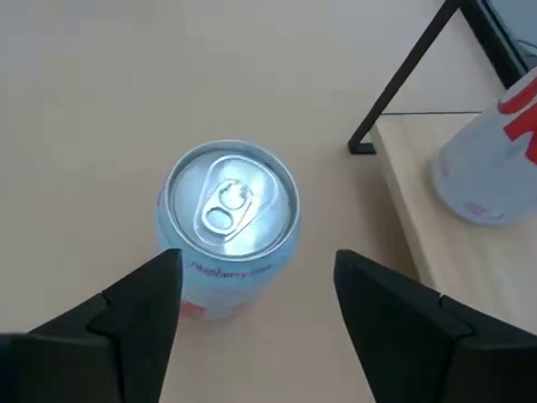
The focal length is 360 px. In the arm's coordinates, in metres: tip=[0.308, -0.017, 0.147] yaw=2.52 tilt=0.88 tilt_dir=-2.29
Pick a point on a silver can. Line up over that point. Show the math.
Silver can: pixel (228, 225)
Where the gripper would land: (243, 302)
Offset right in the image ≈ -0.009 m
Offset up in the image ≈ 0.023 m
Image right, in the arm's axes = (cos(yaw), sin(yaw)) = (cos(2.52), sin(2.52)) = (-0.813, 0.582)
Image up, in the arm's axes = (-sin(yaw), cos(yaw)) = (-0.582, -0.813)
Move = offset right * image right + offset up * image up = -0.009 * (-0.813, 0.582) + 0.023 * (-0.582, -0.813) = (-0.006, -0.024) m
New position = tip + move = (0.308, -0.017) + (-0.006, -0.024) = (0.302, -0.041) m
Length of the move = sqrt((-0.006)^2 + (-0.024)^2) = 0.025 m
Lined up before the move (within 0.02 m)? 0.025 >= 0.02, so no
